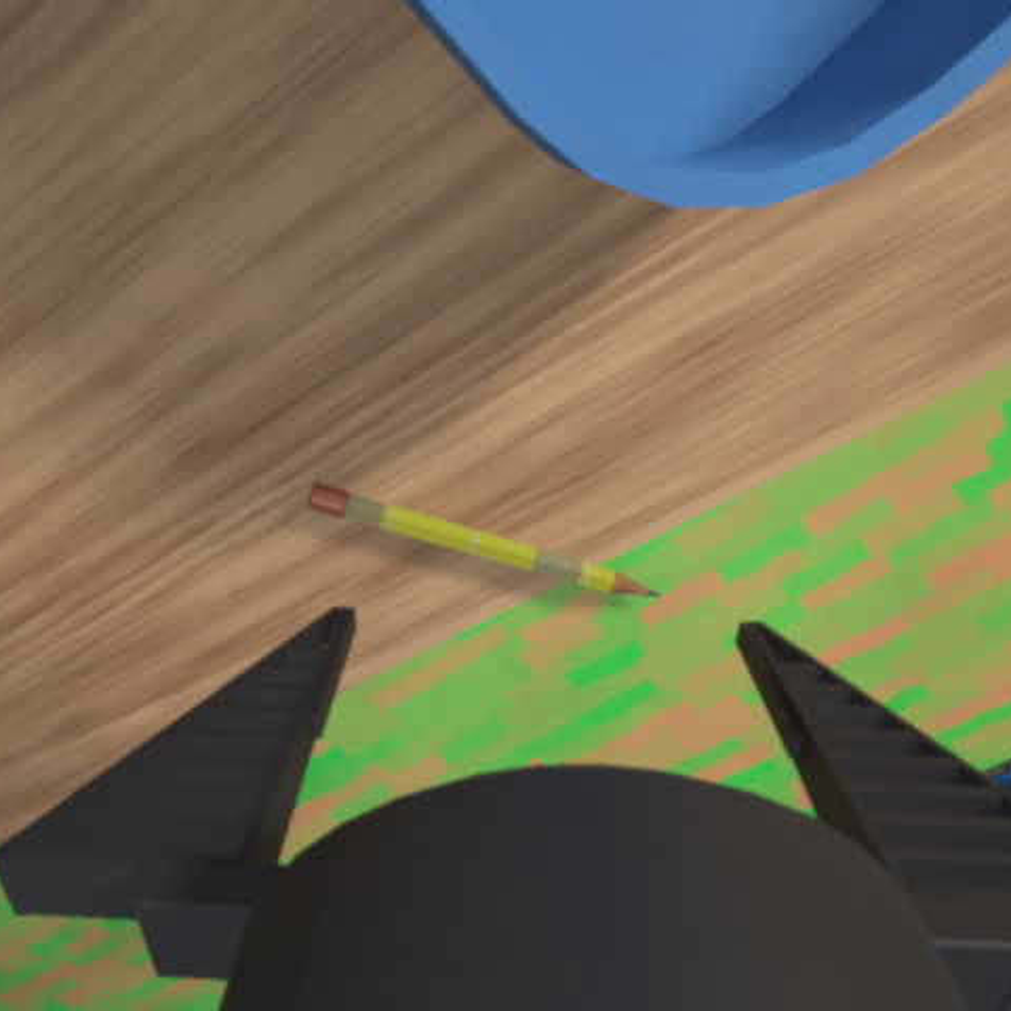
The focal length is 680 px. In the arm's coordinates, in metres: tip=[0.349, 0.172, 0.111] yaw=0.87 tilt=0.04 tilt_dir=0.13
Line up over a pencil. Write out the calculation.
Pencil: pixel (468, 540)
Going straight down, the gripper lands at: (527, 466)
Offset right in the image ≈ -0.017 m
Offset up in the image ≈ -0.021 m
Image right, in the arm's axes = (cos(yaw), sin(yaw)) = (cos(0.87), sin(0.87)) = (0.645, 0.764)
Image up, in the arm's axes = (-sin(yaw), cos(yaw)) = (-0.764, 0.645)
Move = offset right × image right + offset up × image up = -0.017 × (0.645, 0.764) + (-0.021) × (-0.764, 0.645) = (0.005, -0.027) m
Target = tip + move = (0.349, 0.172) + (0.005, -0.027) = (0.354, 0.145) m
Length of the move = √(0.005² + (-0.027)²) = 0.027 m
Already lined up (within 0.02 m)? 0.027 ≥ 0.02, so no
